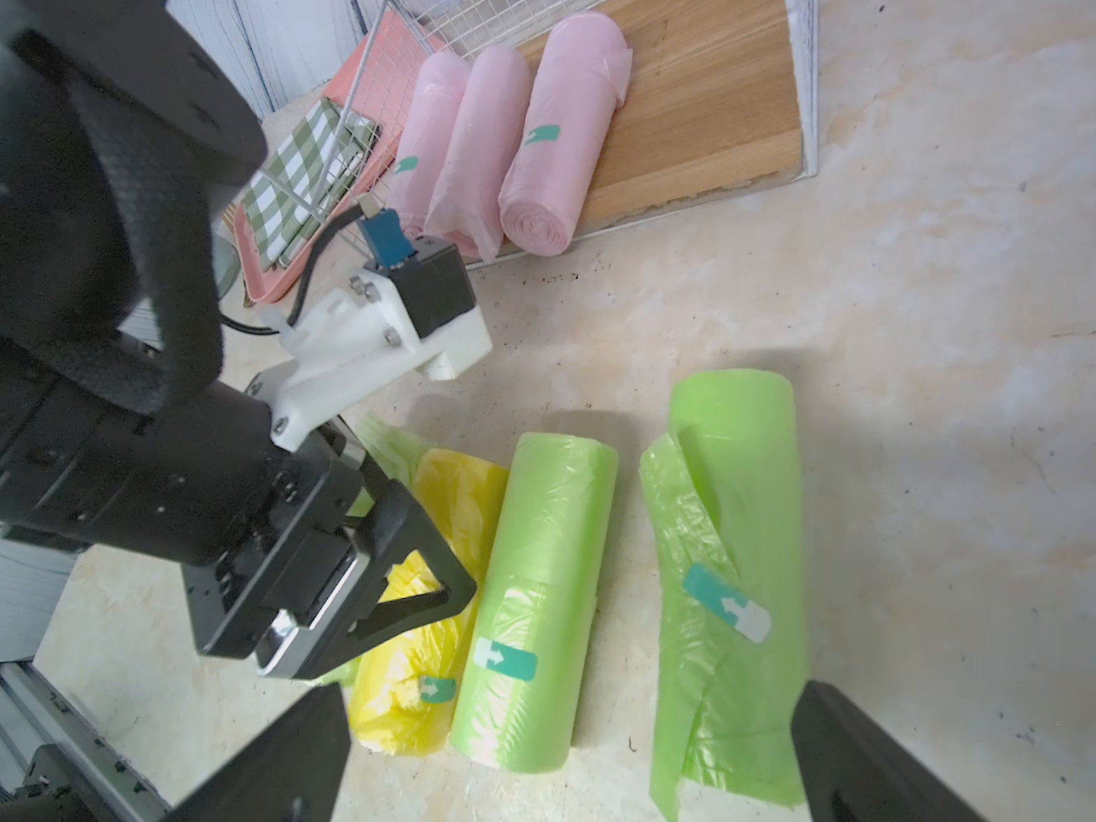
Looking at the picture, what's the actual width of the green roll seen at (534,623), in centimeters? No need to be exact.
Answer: 5 cm
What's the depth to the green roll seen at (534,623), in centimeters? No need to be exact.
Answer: 19 cm
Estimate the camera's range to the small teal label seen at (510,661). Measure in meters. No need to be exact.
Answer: 0.19 m
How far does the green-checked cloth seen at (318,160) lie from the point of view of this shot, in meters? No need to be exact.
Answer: 0.50 m
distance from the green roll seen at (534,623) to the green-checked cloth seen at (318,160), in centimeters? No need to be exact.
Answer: 52 cm
